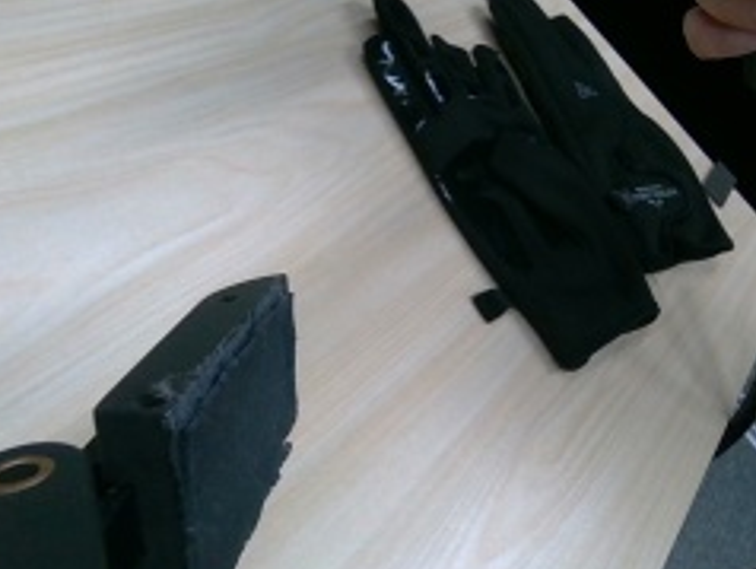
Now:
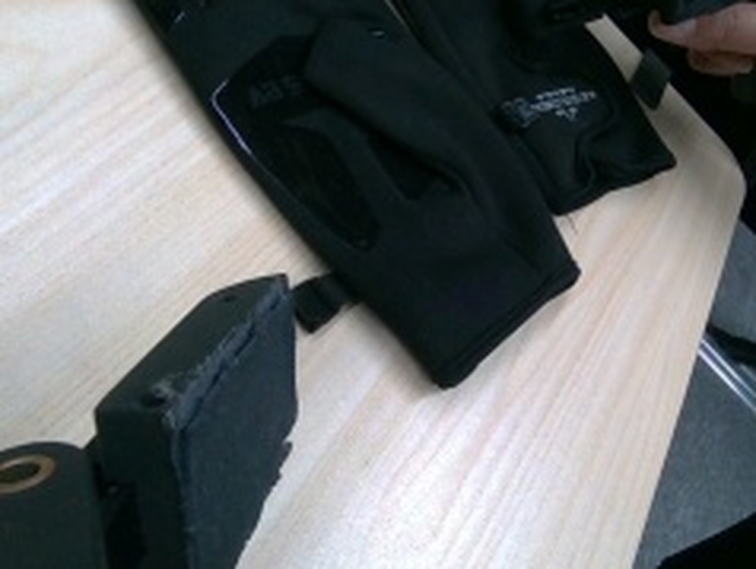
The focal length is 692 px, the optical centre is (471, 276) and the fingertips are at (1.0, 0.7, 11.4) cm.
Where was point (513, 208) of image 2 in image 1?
[615, 260]
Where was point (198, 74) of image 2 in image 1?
[428, 159]
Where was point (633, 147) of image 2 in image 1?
[702, 231]
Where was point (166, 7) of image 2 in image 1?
[413, 118]
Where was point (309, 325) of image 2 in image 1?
[488, 319]
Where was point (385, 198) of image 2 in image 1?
[535, 246]
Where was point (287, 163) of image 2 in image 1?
[477, 218]
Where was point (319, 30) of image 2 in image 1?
[498, 135]
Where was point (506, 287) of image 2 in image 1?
[611, 311]
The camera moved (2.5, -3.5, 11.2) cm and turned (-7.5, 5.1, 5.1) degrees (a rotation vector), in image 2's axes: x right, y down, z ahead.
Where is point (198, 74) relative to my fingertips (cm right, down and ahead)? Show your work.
In image 1: (428, 159)
Lens distortion: small
Without the rotation = (428, 159) rotated by (7.5, -5.1, -5.1) degrees = (348, 69)
Shift in x = 348 - 198 = 150 px
Pixels from centre = 348 - 471 = -123 px
Depth = (focal length · move right - pixels from centre · move ahead) / shift = (692 · 2.5 - (-123) · 11.2) / 150 = (1730 - (-1377.6)) / 150 = 3107.6 / 150 = 20.7 cm
Right of the camera = (x - centre x) · depth / focal length = (198 - 471) · 20.7 / 692 = -8.2 cm
Down from the camera = (y - centre y) · depth / focal length = (74 - 276) · 20.7 / 692 = -6.0 cm
From the fingertips = (right, down, depth) - fingertips = (-8.2, -6.0, 20.7) - (1.0, 0.7, 11.4) = (-9.2, -6.7, 9.3) cm
If I closed now, would that point be between the fingertips? no
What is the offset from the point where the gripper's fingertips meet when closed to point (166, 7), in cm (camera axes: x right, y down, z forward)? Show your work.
In image 1: (413, 118)
Lens distortion: small
Without the rotation = (413, 118) rotated by (7.5, -5.1, -5.1) degrees = (328, 26)
Shift in x = 328 - 166 = 162 px
Pixels from centre = 328 - 471 = -143 px
Depth = (focal length · move right - pixels from centre · move ahead) / shift = (692 · 2.5 - (-143) · 11.2) / 162 = (1730 - (-1601.6)) / 162 = 3331.6 / 162 = 20.6 cm
Right of the camera = (x - centre x) · depth / focal length = (166 - 471) · 20.6 / 692 = -9.1 cm
Down from the camera = (y - centre y) · depth / focal length = (7 - 276) · 20.6 / 692 = -8.0 cm
From the fingertips = (right, down, depth) - fingertips = (-9.1, -8.0, 20.6) - (1.0, 0.7, 11.4) = (-10.1, -8.7, 9.2) cm
If I closed now, would that point be between the fingertips? no
